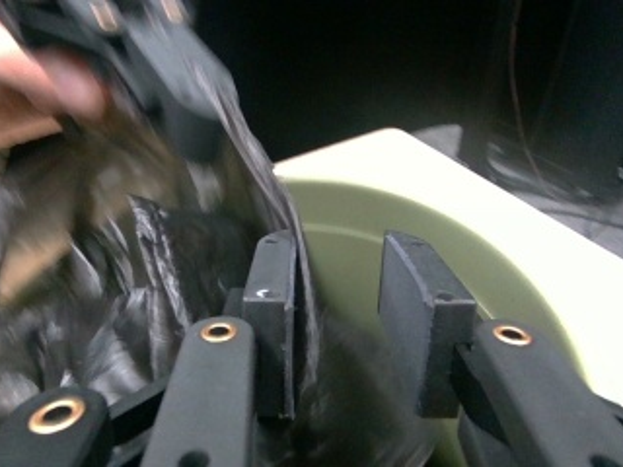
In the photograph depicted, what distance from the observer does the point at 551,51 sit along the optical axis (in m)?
1.357

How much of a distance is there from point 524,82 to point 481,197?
115.3 centimetres

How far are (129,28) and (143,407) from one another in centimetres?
10.5

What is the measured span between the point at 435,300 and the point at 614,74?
1.597m

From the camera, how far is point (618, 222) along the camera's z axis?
1.517 meters

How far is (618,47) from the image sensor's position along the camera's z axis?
1.256m

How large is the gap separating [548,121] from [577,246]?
1.227 m

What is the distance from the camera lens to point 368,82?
1337 mm

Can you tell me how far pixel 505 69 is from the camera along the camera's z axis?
1.429 metres

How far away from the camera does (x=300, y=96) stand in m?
1.249

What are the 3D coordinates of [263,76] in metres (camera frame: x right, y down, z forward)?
(-0.132, -0.432, 1.161)

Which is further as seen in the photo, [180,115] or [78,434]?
[180,115]

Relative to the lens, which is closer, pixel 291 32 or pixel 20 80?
pixel 20 80

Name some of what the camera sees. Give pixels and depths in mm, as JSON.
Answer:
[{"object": "bin wall", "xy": [470, 242], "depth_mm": 185}]

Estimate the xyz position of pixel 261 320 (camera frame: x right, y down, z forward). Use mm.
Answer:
(-9, 15, 72)

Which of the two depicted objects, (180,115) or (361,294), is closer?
(180,115)

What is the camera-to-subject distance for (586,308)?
394 mm

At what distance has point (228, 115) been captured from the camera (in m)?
0.116
